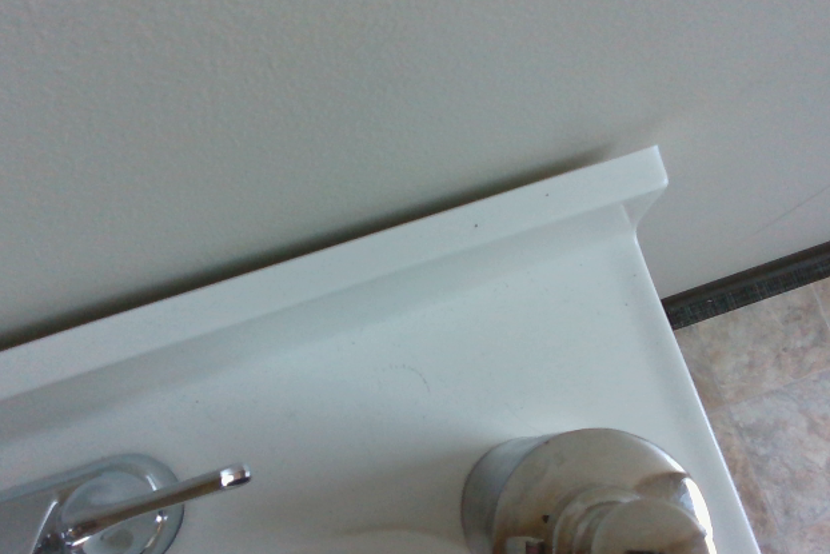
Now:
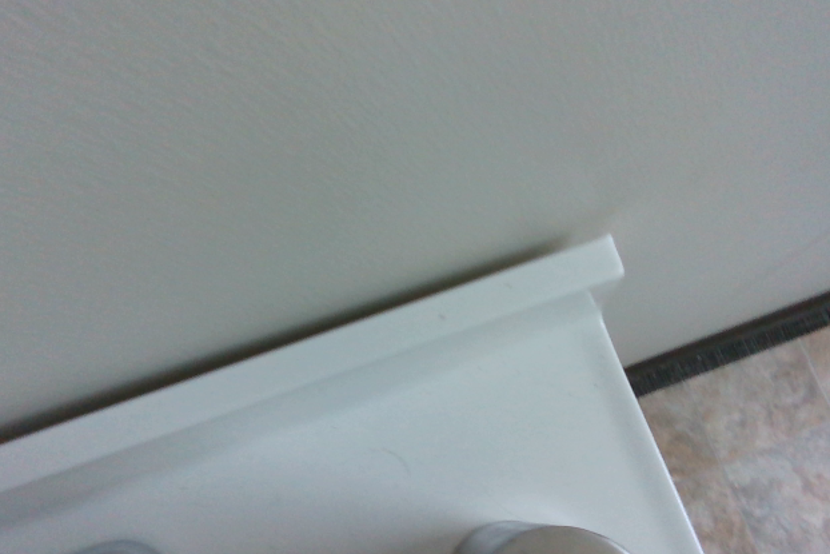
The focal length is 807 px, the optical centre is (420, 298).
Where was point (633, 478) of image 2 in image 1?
[658, 397]
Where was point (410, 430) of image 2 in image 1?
[428, 345]
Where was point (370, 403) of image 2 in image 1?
[386, 317]
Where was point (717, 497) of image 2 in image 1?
[722, 438]
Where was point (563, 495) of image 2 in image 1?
[586, 414]
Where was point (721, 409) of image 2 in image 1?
[729, 350]
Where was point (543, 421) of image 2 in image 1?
[567, 337]
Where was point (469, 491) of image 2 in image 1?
[488, 409]
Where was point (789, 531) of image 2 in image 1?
[793, 473]
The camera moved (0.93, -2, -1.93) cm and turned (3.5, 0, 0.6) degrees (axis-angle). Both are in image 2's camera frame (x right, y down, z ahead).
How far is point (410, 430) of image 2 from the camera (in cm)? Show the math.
Match in image 1: (428, 345)
Lens distortion: small
Corrected for the turn = (428, 345) rotated by (-3.5, 0, -0.6) degrees = (429, 395)
Disparity in y = 395 − 430 = -35 px
Pixels from centre = 395 − 298 = 97 px
Depth = (focal length × move down − pixels from centre × move ahead) ÷ disparity = (807 × (-2) − 97 × (-1.93)) ÷ (-35) = (-1614 − (-187.21)) ÷ (-35) = -1426.79 ÷ (-35) = 40.8 cm
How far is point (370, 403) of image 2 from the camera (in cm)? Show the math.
Match in image 1: (386, 317)
Lens distortion: small
Corrected for the turn = (386, 317) rotated by (-3.5, 0, -0.6) degrees = (386, 367)
Disparity in y = 367 − 403 = -36 px
Pixels from centre = 367 − 298 = 69 px
Depth = (focal length × move down − pixels from centre × move ahead) ÷ disparity = (807 × (-2) − 69 × (-1.93)) ÷ (-36) = (-1614 − (-133.17)) ÷ (-36) = -1480.83 ÷ (-36) = 41.1 cm
